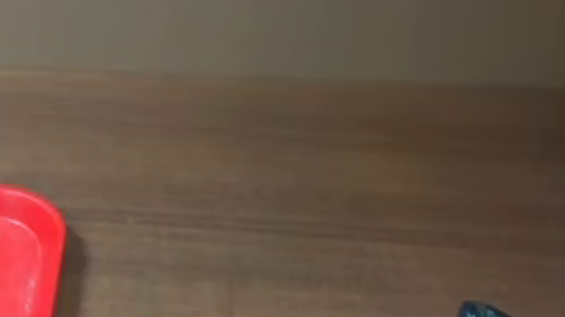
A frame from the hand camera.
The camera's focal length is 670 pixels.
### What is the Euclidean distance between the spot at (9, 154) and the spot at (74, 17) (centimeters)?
around 16.6 centimeters

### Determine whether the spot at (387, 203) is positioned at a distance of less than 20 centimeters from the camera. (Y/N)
N

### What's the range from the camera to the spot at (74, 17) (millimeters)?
around 565 millimeters

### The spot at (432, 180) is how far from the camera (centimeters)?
around 51.9 centimeters

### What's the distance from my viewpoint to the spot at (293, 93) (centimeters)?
around 61.6 centimeters

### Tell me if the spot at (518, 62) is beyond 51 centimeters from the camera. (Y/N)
Y

